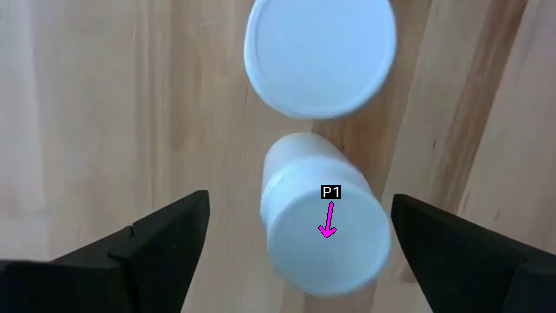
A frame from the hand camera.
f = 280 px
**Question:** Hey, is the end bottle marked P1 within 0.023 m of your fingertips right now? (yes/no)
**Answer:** No.

